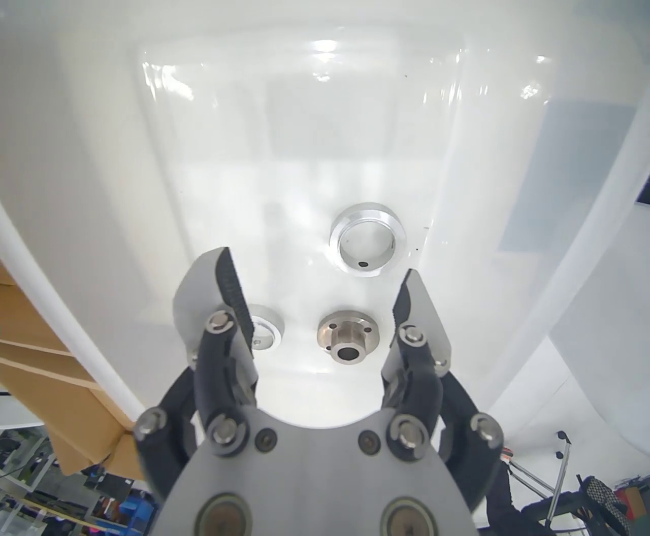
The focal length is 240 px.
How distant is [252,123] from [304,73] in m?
0.038

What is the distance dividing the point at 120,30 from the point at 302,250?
6.40 inches

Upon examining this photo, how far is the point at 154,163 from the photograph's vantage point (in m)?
0.153

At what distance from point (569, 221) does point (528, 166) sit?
5.4 centimetres

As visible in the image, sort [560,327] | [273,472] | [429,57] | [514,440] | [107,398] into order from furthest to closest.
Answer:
[514,440]
[107,398]
[560,327]
[429,57]
[273,472]

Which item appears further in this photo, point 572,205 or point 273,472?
point 572,205

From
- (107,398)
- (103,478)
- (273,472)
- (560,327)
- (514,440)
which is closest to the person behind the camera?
(273,472)

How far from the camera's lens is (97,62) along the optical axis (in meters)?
0.124

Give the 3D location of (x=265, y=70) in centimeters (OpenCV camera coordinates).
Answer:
(-2.7, -10.5, 12.2)

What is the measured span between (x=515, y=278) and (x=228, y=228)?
8.49 inches

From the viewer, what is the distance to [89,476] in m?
2.456

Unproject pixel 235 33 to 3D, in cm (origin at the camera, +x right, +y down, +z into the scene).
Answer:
(-4.1, -12.0, 11.4)

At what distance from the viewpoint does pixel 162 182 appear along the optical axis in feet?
0.525

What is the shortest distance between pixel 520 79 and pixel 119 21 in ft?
0.697

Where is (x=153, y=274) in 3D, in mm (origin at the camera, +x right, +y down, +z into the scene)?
(-141, 3, 204)

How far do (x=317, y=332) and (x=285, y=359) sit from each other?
2.12 inches

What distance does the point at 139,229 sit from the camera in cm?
18.2

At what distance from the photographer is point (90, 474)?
8.144ft

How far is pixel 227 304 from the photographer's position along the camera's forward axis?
101 millimetres

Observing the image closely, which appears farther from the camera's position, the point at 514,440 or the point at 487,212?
the point at 514,440

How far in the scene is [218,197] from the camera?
0.163 metres

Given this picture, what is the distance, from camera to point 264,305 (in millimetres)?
212

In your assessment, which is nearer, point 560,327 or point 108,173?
point 108,173
